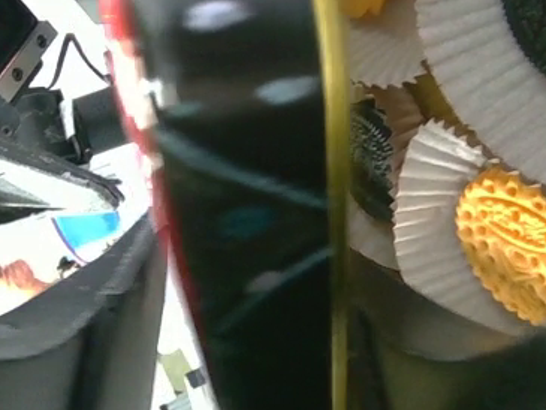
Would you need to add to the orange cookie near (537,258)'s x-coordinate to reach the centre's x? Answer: No
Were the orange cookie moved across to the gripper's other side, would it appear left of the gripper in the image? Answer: Yes
